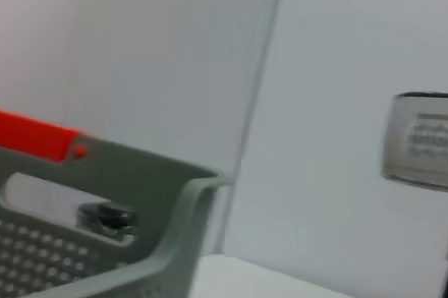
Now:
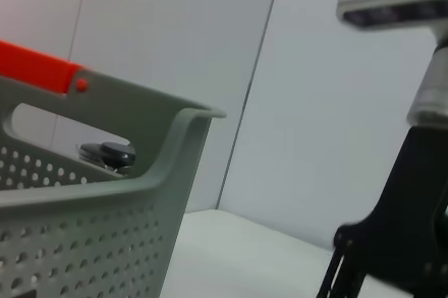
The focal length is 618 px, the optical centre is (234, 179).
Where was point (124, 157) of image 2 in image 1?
[124, 216]
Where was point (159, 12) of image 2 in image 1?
[153, 63]
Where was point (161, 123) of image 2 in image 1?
[163, 189]
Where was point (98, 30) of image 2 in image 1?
[92, 85]
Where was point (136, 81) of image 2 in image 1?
[133, 134]
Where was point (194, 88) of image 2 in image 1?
[192, 136]
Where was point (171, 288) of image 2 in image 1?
out of view
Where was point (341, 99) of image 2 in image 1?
[341, 138]
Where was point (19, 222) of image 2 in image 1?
out of view
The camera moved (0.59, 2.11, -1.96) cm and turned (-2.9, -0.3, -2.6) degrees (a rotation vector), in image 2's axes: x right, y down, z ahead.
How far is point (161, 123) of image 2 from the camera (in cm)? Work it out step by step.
In image 1: (163, 189)
Lens distortion: small
Without the rotation = (163, 189) rotated by (2.9, 0.3, 2.6) degrees = (167, 155)
Shift in y = 155 - 123 = 32 px
Pixels from centre = 155 - 179 = -24 px
Depth = (focal length * move down - pixels from centre * move ahead) / shift = (618 * 2.11 - (-24) * (-1.96)) / 32 = (1303.98 - 47.04) / 32 = 1256.94 / 32 = 39.3 cm
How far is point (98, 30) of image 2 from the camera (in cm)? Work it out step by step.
In image 1: (92, 85)
Lens distortion: small
Without the rotation = (92, 85) rotated by (2.9, 0.3, 2.6) degrees = (99, 47)
Shift in y = 47 - 30 = 17 px
Pixels from centre = 47 - 179 = -132 px
Depth = (focal length * move down - pixels from centre * move ahead) / shift = (618 * 2.11 - (-132) * (-1.96)) / 17 = (1303.98 - 258.72) / 17 = 1045.26 / 17 = 61.5 cm
